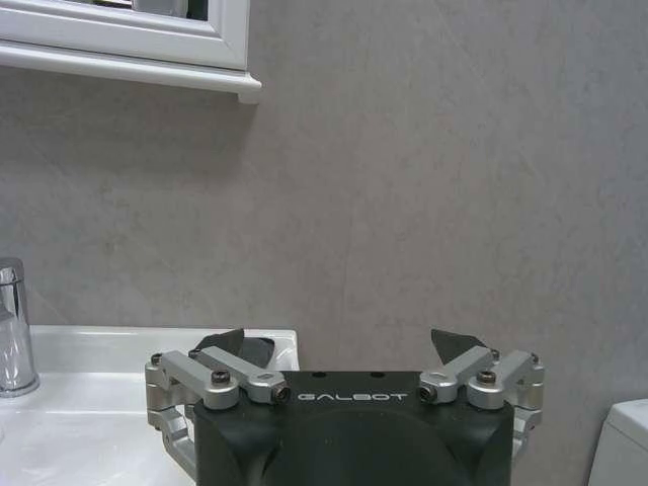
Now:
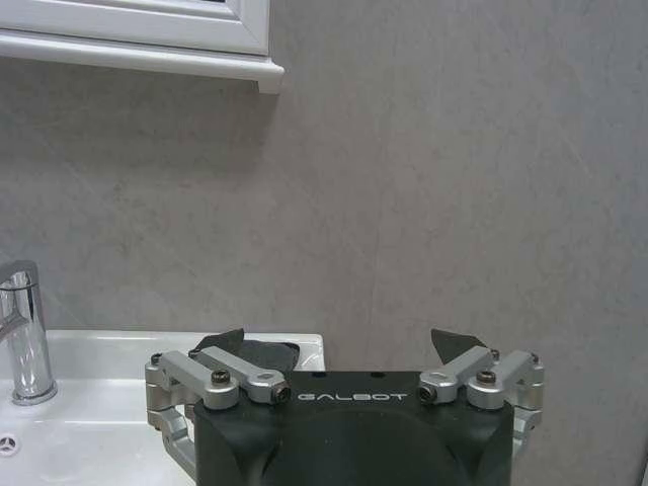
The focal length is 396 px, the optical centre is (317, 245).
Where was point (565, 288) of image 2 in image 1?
[522, 288]
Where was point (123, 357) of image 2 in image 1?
[104, 352]
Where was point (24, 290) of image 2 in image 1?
[10, 285]
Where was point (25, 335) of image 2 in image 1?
[10, 330]
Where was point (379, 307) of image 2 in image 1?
[350, 305]
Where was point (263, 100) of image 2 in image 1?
[242, 110]
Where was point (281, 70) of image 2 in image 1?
[259, 84]
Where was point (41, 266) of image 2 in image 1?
[25, 264]
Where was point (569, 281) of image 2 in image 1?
[526, 282]
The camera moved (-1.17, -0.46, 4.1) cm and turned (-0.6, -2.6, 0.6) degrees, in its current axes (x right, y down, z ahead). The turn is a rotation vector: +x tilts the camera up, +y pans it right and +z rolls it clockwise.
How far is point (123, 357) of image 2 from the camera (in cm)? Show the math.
In image 1: (104, 352)
Lens distortion: small
With the camera's turn undone = (104, 352) rotated by (0.6, 2.6, -0.6) degrees = (128, 347)
Disparity in y = 347 - 357 = -10 px
Pixels from centre = 347 - 245 = 102 px
Depth = (focal length · move down - pixels from centre · move ahead) / disparity = (396 · (-0.46) - 102 · 4.1) / (-10) = (-182.16 - 418.2) / (-10) = -600.36 / (-10) = 60.0 cm
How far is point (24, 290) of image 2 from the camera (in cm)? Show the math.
In image 1: (10, 285)
Lens distortion: small
With the camera's turn undone = (10, 285) rotated by (0.6, 2.6, -0.6) degrees = (38, 283)
Disparity in x = 38 - 24 = 14 px
Pixels from centre = 38 - 317 = -279 px
Depth = (focal length · move right - pixels from centre · move ahead) / disparity = (396 · (-1.17) - (-279) · 4.1) / 14 = (-463.32 - (-1143.9)) / 14 = 680.58 / 14 = 48.6 cm
